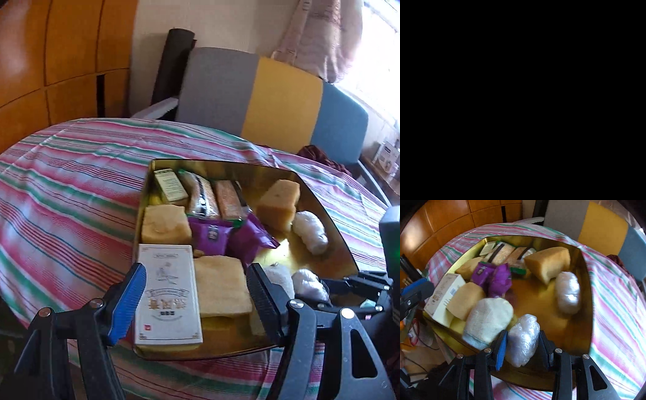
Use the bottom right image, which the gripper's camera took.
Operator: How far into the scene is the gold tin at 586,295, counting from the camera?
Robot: That's 12 cm.
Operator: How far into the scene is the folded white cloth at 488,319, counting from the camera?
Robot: That's 11 cm.
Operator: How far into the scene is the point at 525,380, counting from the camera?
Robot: That's 8 cm.
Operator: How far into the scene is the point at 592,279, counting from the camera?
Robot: That's 18 cm.
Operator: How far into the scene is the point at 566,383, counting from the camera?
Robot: That's 4 cm.
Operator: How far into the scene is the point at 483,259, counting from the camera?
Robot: That's 19 cm.
